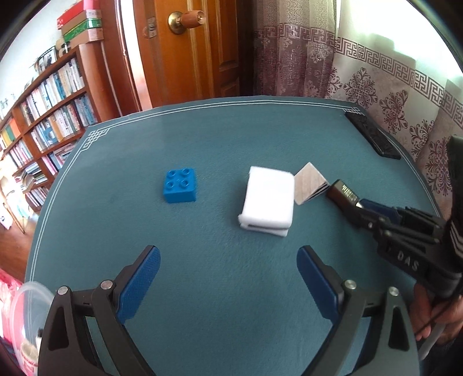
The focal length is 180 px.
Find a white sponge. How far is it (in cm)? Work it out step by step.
Position in the image: (269, 202)
Edges: (245, 196), (293, 205)
Size in the image = √((293 − 245)² + (205 − 196)²) = 49 px
True size ≈ 4.3 cm
Distance from the camera = focal length × true size ÷ size in the image = 180 × 4.3 ÷ 49 = 15.8 cm
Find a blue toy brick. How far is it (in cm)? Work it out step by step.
Position in the image: (181, 182)
Edges: (163, 187), (195, 184)
Size in the image = √((195 − 163)² + (187 − 184)²) = 32 px
True size ≈ 3.3 cm
Distance from the camera = focal length × true size ÷ size in the image = 180 × 3.3 ÷ 32 = 18.6 cm
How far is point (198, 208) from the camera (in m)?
0.183
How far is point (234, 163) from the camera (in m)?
0.224
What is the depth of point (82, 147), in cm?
29.3
